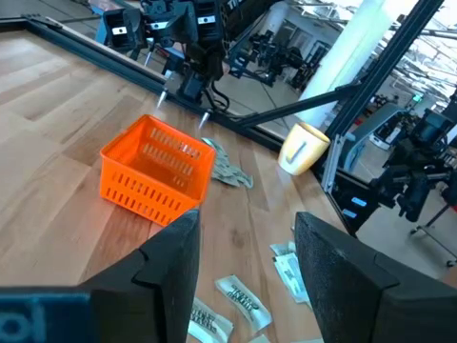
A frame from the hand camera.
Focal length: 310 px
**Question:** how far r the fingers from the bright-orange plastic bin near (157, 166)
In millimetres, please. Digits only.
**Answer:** 348

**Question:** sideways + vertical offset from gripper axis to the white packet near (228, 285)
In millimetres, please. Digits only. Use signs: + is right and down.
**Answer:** (-6, 159)

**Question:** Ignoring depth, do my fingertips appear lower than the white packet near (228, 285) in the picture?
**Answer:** no

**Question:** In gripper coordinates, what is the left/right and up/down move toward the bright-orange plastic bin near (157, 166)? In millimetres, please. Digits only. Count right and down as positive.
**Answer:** (-106, 83)

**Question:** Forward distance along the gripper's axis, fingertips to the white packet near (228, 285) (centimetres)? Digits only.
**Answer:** 16.3

